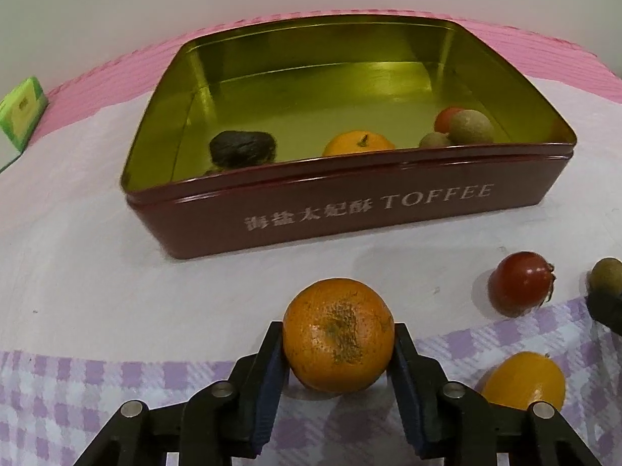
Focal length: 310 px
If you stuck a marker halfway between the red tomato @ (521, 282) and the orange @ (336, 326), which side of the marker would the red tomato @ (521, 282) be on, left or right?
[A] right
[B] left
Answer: A
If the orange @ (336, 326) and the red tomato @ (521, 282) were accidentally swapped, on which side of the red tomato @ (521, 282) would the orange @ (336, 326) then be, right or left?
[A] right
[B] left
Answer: A
